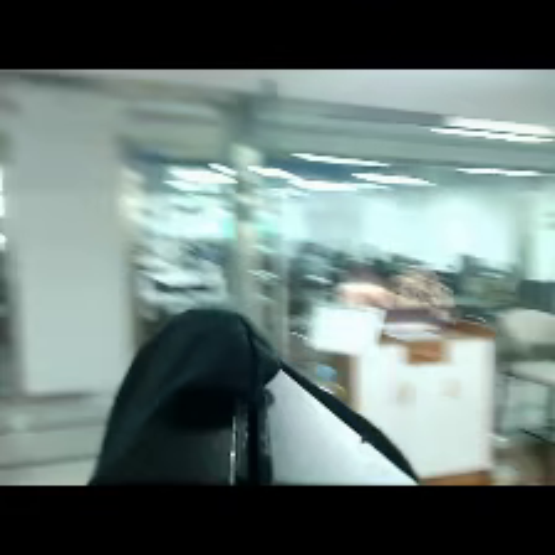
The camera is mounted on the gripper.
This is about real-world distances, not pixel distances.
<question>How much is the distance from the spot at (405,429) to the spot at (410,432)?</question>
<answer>About 0.03m, straight-line.</answer>
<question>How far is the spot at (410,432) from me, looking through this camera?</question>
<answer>It's roughly 3.00m from the lens.</answer>
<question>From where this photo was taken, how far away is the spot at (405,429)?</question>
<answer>The spot at (405,429) sits about 2.99m away.</answer>
